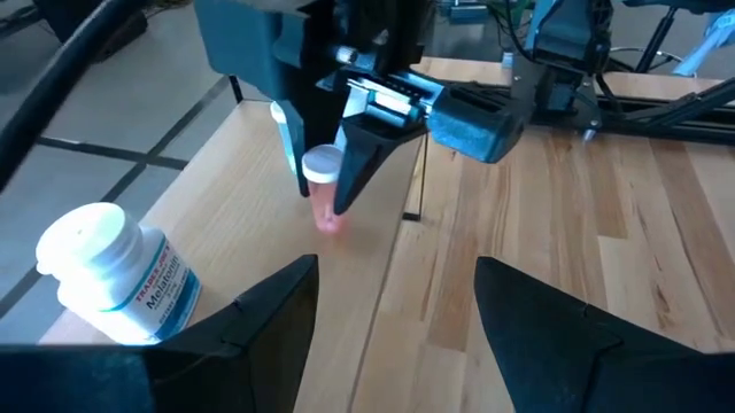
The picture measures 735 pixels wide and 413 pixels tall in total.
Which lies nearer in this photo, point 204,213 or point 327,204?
point 327,204

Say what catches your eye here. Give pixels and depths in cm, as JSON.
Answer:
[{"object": "pink bottle", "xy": [327, 207], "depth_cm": 25.0}, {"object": "white labelled bottle", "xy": [109, 275], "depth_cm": 17.2}, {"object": "shelf board", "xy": [231, 207], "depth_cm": 29.3}]

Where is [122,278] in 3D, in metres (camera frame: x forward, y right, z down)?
(0.176, -0.118, 0.033)

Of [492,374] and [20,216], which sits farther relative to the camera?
[20,216]

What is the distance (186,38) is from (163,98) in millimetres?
823

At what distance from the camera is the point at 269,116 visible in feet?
1.225

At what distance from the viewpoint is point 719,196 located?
457 mm

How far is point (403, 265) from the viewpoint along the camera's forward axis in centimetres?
42.1

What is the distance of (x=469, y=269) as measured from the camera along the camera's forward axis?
413 millimetres

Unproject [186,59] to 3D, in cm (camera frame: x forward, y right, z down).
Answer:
(257.2, -127.8, -105.2)

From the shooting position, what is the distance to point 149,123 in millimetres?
2099

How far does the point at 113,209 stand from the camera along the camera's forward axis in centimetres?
18.2

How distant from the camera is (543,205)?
1.526 ft

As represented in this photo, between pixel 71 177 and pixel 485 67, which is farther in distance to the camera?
pixel 71 177

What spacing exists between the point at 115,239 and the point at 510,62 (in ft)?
2.286

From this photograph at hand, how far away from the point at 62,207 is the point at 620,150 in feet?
7.063

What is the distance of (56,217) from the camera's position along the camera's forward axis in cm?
167.4

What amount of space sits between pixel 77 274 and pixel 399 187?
0.681 feet
